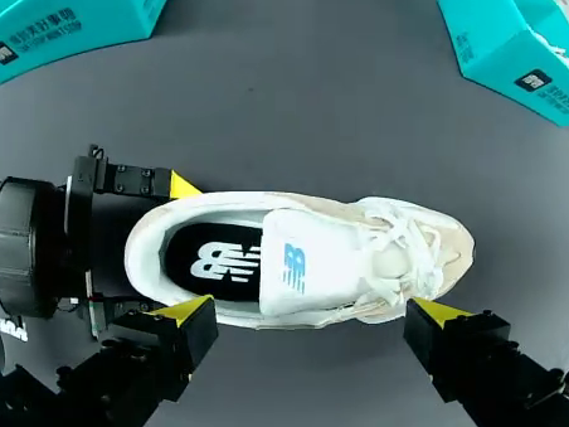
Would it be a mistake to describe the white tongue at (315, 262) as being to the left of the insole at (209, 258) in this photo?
Yes.
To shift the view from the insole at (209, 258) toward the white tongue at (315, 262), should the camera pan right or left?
Right.
